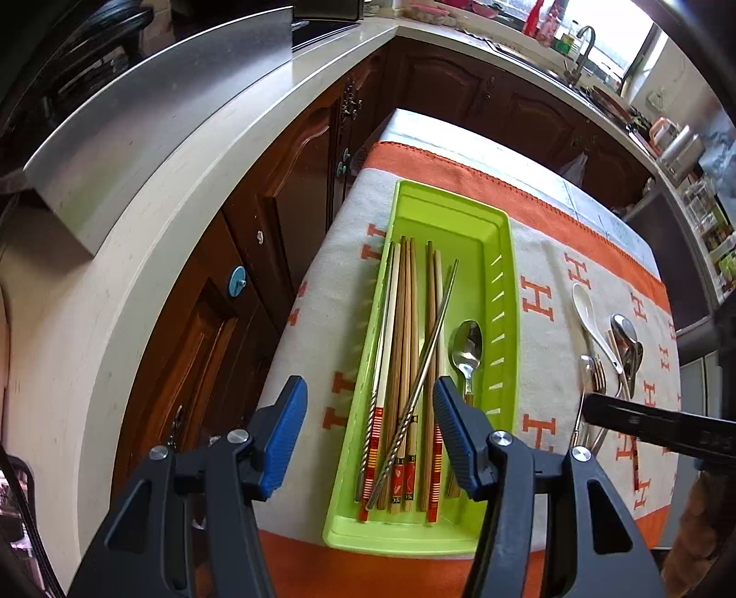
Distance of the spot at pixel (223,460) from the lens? I'd say 6.5 centimetres.
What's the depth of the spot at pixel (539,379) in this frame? About 23.6 centimetres from the camera.
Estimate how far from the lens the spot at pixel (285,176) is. It's about 35.4 centimetres away.
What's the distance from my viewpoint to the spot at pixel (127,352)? Depth: 12.4 centimetres.
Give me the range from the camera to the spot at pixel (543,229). About 32.0 centimetres from the camera.
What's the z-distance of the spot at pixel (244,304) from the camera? The camera is 35.0 centimetres from the spot at pixel (244,304).
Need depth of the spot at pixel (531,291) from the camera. Its depth is about 27.5 centimetres.
